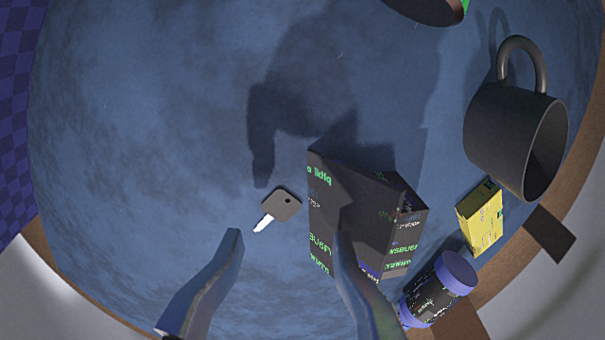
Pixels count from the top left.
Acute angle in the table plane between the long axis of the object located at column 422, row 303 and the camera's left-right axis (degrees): 71
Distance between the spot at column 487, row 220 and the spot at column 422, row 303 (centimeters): 11.6
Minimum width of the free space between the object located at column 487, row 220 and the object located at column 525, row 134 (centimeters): 1.6
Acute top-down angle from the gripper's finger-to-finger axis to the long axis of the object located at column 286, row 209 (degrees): 47
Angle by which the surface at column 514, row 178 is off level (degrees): 90
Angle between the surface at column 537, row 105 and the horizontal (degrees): 90
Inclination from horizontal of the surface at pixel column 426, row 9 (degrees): 90
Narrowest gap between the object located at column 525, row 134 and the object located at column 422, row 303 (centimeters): 10.3
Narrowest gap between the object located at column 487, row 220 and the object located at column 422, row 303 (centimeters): 0.8
